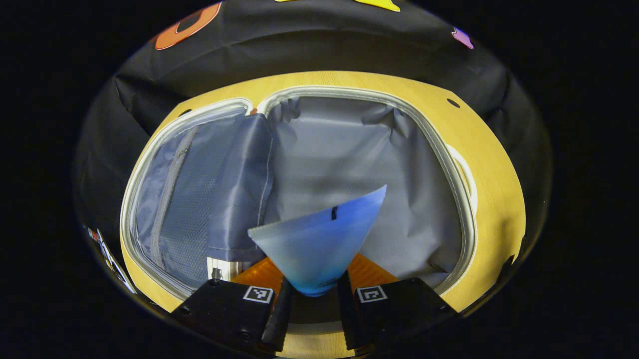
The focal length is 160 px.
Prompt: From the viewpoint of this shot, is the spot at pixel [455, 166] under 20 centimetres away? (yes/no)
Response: Yes.

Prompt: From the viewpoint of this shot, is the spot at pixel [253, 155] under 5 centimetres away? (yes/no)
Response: No.

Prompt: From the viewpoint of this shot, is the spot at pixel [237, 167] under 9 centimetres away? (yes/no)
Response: No.

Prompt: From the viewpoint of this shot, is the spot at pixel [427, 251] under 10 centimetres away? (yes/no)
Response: No.

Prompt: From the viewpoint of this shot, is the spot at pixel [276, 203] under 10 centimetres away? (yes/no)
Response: No.

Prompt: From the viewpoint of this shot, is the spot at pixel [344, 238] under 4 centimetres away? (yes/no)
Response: No.

